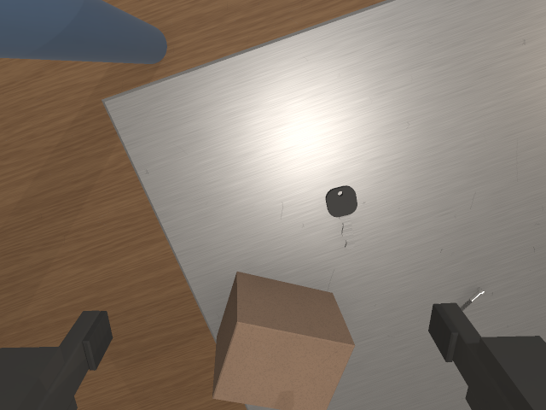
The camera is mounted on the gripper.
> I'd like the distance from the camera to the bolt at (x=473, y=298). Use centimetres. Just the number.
33.2
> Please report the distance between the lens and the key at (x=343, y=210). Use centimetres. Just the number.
29.5
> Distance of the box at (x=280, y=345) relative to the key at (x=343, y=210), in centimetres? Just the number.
10.9
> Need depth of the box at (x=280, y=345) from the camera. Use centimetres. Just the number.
25.4
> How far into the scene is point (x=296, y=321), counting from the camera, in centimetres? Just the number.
26.6
